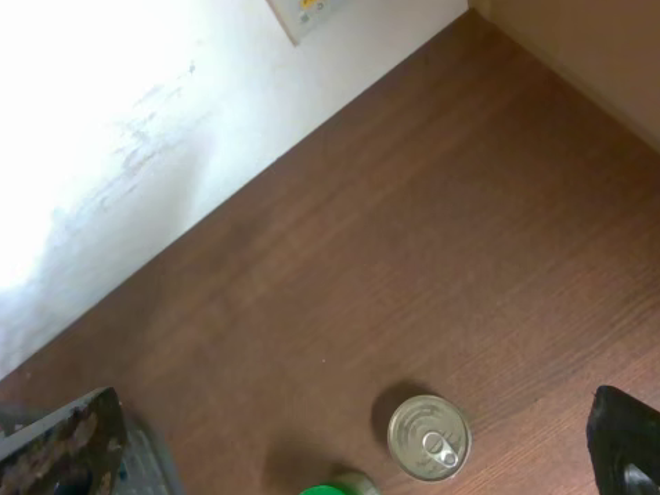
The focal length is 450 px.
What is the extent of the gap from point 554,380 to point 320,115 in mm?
415

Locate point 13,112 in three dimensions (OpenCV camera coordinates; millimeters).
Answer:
(-268, -115, 396)

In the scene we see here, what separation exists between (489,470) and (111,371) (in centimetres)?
46.9

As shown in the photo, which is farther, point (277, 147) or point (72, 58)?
point (277, 147)

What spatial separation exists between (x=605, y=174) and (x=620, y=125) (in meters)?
0.062

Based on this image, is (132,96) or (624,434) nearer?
(624,434)

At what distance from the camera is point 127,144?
0.476 m

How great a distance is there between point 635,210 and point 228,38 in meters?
0.441

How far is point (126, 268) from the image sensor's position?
61.9cm

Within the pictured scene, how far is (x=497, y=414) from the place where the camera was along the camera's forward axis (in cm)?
42.0

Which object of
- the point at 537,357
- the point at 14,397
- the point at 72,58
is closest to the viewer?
the point at 72,58

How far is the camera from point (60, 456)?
0.236 ft

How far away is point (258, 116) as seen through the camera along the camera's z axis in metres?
0.538

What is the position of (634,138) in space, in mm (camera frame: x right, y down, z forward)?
(325, -116, 454)

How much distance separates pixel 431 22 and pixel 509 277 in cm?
34.5

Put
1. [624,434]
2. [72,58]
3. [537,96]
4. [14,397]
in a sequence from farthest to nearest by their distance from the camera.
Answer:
[14,397] → [537,96] → [72,58] → [624,434]

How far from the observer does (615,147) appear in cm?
45.9

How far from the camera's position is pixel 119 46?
1.308ft

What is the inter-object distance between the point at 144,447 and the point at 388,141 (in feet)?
1.489

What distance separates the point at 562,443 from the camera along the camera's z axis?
393 mm

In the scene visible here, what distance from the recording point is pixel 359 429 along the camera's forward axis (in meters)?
0.461

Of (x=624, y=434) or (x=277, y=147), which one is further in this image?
(x=277, y=147)

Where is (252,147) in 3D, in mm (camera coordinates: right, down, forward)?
(-96, -126, 571)
